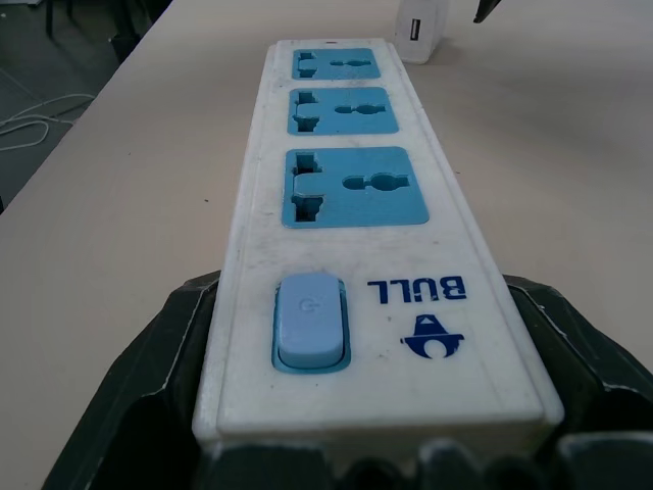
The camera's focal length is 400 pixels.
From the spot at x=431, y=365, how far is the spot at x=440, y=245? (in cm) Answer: Just about 2.6 centimetres.
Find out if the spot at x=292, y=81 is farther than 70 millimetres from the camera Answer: yep
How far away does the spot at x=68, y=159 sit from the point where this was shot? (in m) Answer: The depth is 0.180 metres.
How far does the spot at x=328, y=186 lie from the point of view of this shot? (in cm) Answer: Around 9.6 centimetres.
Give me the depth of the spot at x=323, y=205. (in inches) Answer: I'd estimate 3.5 inches.
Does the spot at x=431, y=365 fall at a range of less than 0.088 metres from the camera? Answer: yep
